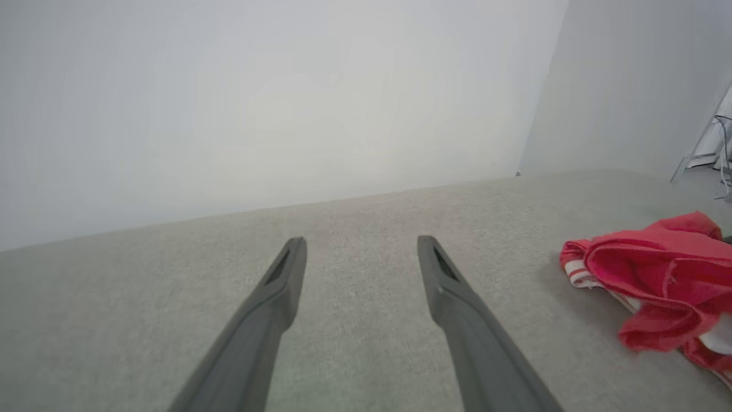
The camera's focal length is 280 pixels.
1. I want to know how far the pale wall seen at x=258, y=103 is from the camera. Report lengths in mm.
roughly 441 mm
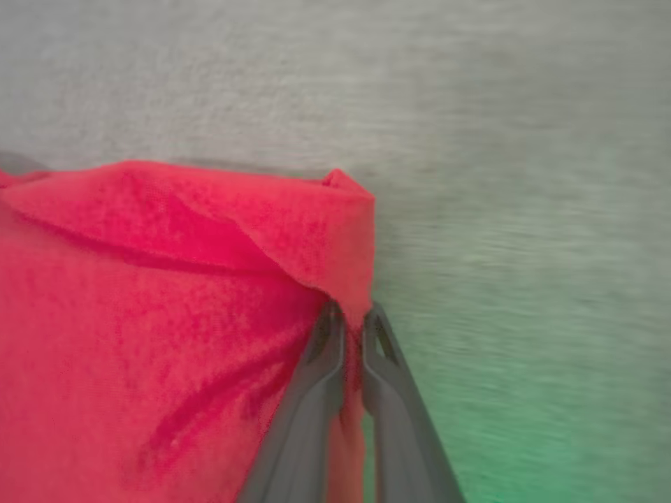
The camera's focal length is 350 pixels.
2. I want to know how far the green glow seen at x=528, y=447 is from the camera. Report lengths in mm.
roughly 99 mm
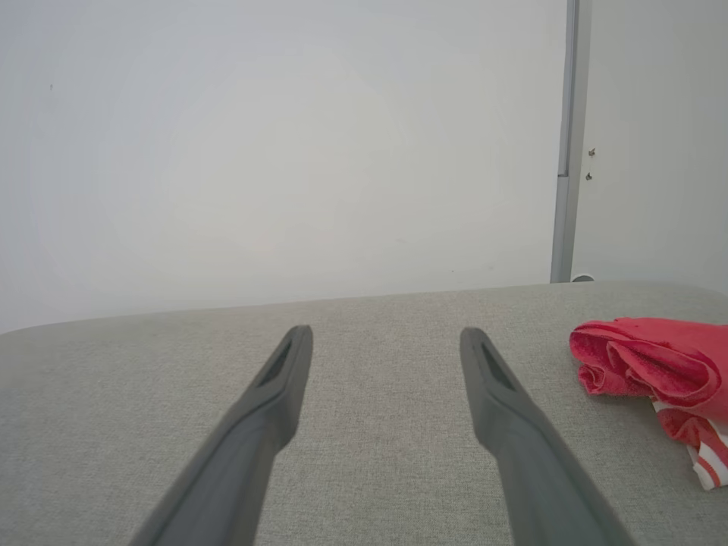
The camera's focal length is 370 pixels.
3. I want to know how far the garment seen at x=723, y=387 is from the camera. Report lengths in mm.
roughly 179 mm
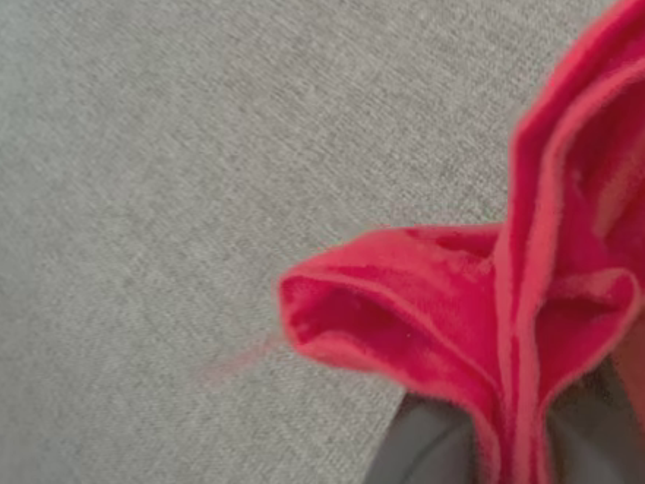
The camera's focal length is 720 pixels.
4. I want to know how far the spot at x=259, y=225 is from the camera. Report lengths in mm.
roughly 183 mm
